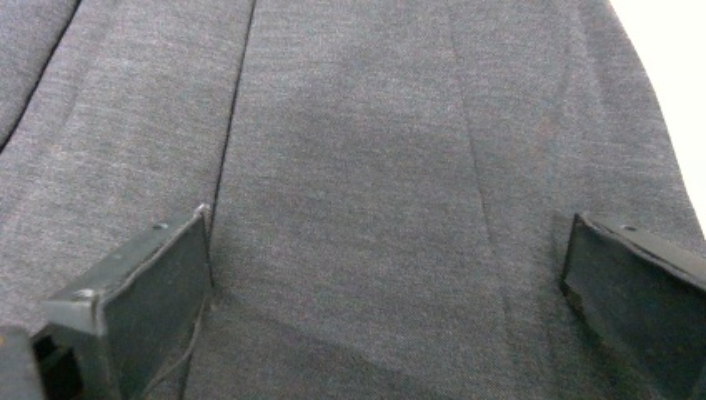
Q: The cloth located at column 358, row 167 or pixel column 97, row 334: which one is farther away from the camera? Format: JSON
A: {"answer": "cloth located at column 358, row 167"}
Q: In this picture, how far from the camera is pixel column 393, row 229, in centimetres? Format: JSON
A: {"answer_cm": 9.8}
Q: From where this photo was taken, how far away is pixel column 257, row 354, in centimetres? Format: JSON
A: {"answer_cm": 8.5}
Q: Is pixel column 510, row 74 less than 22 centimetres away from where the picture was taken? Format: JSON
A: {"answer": true}
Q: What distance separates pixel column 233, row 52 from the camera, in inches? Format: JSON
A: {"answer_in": 5.0}
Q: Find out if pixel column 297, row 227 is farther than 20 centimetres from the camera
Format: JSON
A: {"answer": false}
